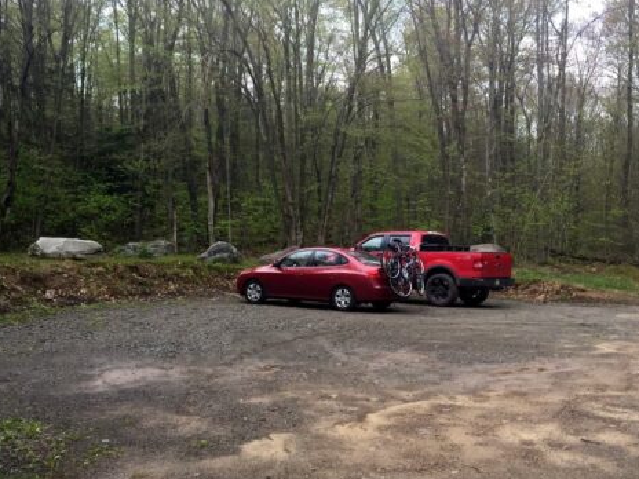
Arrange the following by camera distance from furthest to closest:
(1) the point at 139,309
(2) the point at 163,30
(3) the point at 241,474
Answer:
(2) the point at 163,30, (1) the point at 139,309, (3) the point at 241,474

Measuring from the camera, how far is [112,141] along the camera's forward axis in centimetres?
3014

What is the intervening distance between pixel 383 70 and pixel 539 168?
795 cm

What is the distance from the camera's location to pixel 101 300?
14.5 m

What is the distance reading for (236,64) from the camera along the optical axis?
28001 mm

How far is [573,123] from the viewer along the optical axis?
33484 millimetres

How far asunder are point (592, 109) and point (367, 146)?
1348 centimetres

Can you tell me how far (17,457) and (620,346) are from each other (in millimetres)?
8602

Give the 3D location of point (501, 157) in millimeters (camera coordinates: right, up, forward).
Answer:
(8484, 3804, 29297)

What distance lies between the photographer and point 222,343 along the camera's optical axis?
983cm

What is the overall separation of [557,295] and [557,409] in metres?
11.8

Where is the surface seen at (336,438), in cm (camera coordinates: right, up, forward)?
(15, -172, 544)

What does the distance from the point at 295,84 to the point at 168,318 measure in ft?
47.2

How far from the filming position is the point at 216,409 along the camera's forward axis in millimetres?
6306

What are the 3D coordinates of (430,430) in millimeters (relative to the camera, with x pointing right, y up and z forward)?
(998, -1716, 5644)

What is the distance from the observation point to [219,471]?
185 inches

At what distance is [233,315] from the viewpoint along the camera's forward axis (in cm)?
1264

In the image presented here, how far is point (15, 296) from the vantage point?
1298cm

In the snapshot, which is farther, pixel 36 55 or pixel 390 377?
pixel 36 55

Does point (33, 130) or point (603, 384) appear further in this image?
point (33, 130)

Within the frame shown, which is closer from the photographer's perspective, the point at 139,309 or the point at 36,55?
the point at 139,309

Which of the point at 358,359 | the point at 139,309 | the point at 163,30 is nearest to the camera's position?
the point at 358,359

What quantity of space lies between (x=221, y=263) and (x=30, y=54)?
462 inches
